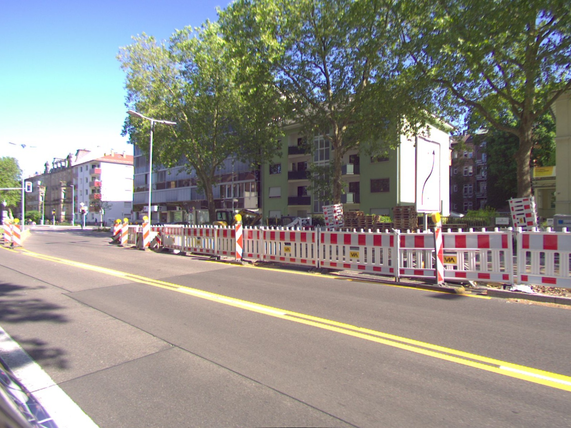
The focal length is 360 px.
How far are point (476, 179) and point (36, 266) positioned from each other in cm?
7946

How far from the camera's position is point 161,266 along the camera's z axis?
10752mm

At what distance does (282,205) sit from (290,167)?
14.2 ft

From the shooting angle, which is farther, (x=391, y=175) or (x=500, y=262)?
(x=391, y=175)

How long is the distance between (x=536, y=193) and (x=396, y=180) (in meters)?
37.7

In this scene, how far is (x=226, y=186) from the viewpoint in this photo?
48.1 meters

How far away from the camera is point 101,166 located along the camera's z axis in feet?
267

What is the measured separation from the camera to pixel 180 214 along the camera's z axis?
56507 millimetres

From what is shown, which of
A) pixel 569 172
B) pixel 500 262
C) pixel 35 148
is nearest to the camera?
pixel 500 262

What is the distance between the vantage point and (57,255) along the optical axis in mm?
15000

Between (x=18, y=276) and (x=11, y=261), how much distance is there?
4.57 metres

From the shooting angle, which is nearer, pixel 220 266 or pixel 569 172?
pixel 220 266

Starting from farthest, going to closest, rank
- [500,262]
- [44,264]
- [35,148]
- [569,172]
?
[35,148], [569,172], [500,262], [44,264]

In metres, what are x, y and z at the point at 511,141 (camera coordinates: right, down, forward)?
(36.38, -11.41, 55.96)

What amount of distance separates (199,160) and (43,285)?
2939 cm

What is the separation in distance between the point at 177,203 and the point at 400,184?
121ft

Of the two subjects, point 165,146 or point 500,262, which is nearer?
point 500,262

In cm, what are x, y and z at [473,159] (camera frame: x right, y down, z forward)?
(4075, -1145, 7551)

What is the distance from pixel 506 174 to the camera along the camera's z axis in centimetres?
6160

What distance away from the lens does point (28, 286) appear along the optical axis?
7.98 m

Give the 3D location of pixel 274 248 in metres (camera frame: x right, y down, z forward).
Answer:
(-0.71, 2.16, 22.99)

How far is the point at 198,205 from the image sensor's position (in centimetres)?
5267

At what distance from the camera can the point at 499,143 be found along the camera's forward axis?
56.8 meters
